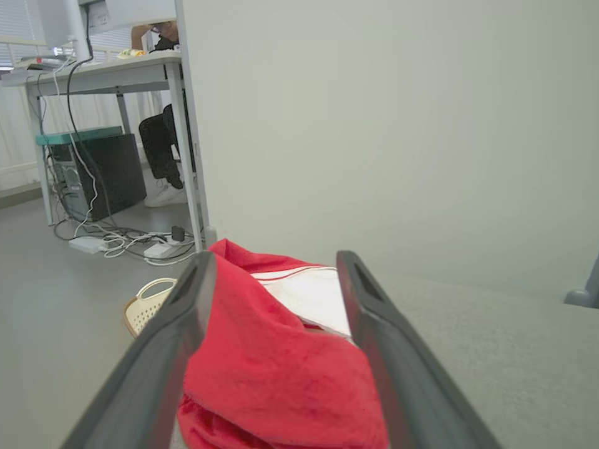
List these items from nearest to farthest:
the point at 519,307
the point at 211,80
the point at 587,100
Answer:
the point at 519,307 → the point at 587,100 → the point at 211,80

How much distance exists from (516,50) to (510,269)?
0.437 metres

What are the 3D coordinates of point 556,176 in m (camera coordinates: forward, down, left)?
(0.603, -0.092, -0.496)

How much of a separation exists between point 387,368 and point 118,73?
1176 mm

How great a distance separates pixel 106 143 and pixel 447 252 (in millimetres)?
1565

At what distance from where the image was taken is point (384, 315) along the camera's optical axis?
3.01 inches

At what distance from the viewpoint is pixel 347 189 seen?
0.755m

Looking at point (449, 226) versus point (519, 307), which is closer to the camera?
point (519, 307)

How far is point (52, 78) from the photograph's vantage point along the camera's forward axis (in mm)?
1012

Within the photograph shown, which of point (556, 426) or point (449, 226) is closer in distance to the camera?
point (556, 426)

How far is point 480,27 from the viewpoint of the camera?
570mm

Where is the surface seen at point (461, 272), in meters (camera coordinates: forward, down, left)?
(0.727, 0.112, -0.378)

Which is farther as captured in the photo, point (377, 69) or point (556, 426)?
point (377, 69)

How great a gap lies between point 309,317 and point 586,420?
0.231 metres

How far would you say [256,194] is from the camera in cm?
84.8

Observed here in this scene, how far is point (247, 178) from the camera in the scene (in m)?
0.839

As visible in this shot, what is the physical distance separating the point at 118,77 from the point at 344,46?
74.0 centimetres

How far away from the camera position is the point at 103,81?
0.981 metres

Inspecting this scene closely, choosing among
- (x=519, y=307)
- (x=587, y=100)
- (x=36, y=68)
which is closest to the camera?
(x=519, y=307)

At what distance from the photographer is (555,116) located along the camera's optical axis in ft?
1.884

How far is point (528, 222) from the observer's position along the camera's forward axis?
644 millimetres

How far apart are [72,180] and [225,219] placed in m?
0.923

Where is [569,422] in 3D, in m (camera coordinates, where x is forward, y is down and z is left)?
(0.229, 0.154, -0.210)
